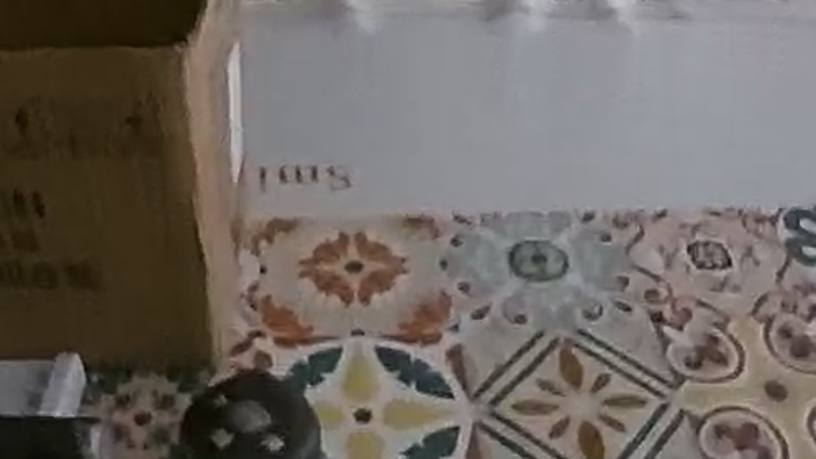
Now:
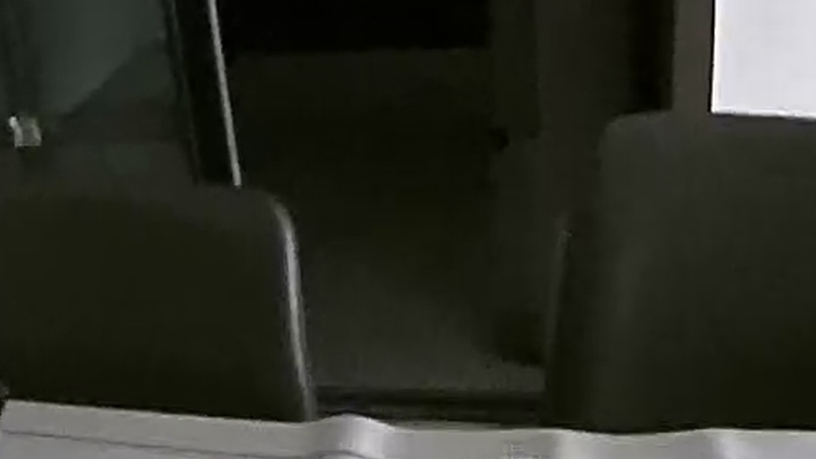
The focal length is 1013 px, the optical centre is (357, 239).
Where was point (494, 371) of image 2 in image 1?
hidden
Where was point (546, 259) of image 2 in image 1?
hidden
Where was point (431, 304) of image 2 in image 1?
hidden
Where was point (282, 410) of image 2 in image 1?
hidden
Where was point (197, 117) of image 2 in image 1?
out of view
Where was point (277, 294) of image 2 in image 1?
out of view
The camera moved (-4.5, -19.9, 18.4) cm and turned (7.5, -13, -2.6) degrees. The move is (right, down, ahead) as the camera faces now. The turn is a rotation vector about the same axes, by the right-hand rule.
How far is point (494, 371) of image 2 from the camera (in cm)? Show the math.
Match in image 1: hidden, so can't triangulate
Depth by eye ≈ 183.0 cm
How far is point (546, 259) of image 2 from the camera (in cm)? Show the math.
Match in image 1: hidden, so can't triangulate
Depth by eye ≈ 172.5 cm
